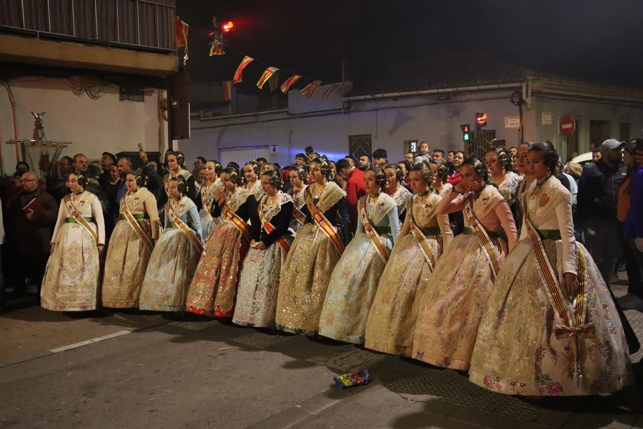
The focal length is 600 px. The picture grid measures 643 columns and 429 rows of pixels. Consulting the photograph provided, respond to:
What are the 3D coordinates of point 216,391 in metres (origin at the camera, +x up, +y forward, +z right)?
(-1.49, 5.03, -0.88)

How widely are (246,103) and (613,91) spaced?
1614 cm

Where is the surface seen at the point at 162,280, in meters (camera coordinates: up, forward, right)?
(-0.82, 7.42, -1.98)

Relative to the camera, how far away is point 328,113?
24.9m

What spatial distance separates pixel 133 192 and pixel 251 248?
6.98 ft

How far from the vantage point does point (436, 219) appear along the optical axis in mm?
5617

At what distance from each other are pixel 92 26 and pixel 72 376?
26.4 ft

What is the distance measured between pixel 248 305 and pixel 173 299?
122 centimetres

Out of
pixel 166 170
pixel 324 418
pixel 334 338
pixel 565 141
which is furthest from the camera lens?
pixel 565 141

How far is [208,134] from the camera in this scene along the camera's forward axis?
96.7 ft

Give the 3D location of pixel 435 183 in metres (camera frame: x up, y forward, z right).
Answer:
(0.33, 6.40, 1.23)

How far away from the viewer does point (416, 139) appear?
2244 cm

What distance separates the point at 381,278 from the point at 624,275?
5.49 m

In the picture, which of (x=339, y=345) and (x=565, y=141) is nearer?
(x=339, y=345)

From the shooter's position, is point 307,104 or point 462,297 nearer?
point 462,297

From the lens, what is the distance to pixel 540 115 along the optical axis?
64.7ft

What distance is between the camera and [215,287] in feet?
23.3

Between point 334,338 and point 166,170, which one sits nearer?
point 334,338

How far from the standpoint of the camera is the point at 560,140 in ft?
68.3

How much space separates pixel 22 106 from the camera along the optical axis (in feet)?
36.0

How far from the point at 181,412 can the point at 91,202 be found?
4171 mm

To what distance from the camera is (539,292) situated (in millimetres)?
4246

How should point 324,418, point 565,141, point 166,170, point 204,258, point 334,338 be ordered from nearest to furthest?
point 324,418
point 334,338
point 204,258
point 166,170
point 565,141
